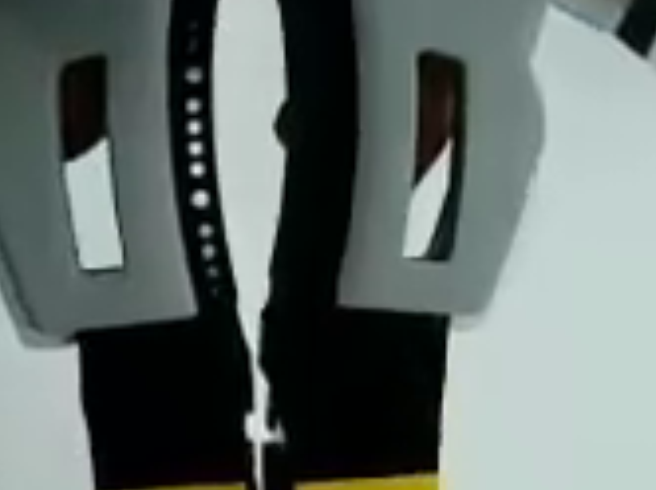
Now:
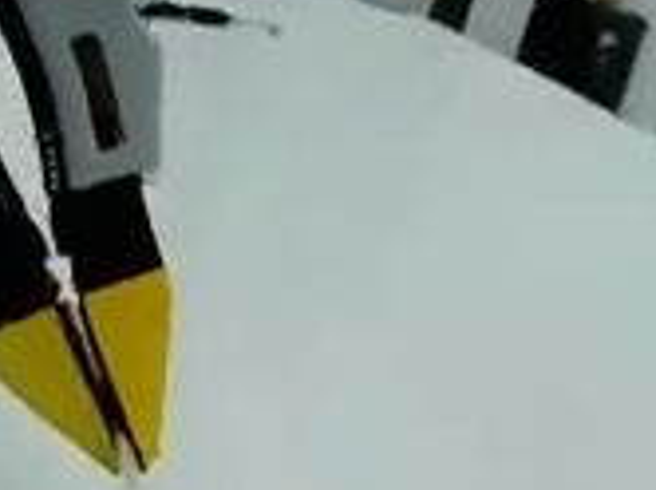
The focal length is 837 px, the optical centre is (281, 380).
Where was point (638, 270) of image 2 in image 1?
out of view
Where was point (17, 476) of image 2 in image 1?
hidden
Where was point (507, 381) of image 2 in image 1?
out of view
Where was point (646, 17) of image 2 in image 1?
out of view
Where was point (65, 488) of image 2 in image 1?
out of view
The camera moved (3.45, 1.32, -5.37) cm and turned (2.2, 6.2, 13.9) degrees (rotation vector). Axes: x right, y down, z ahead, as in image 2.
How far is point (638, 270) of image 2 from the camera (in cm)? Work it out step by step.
In image 1: out of view, so can't triangulate
Estimated depth ≈ 71.2 cm
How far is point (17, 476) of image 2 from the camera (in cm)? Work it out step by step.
In image 1: hidden, so can't triangulate
Estimated depth ≈ 33.4 cm
